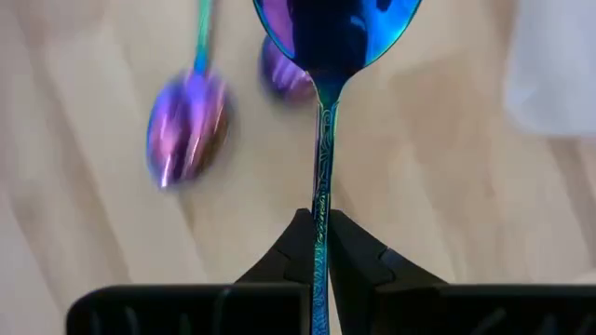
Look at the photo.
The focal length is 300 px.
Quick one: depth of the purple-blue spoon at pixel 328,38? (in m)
0.084 m
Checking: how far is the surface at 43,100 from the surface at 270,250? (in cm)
18.7 cm
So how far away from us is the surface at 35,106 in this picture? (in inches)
6.9 in
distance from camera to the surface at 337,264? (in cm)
8.9 cm
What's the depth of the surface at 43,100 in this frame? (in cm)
17.6 cm
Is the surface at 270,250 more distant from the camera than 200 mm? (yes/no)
no
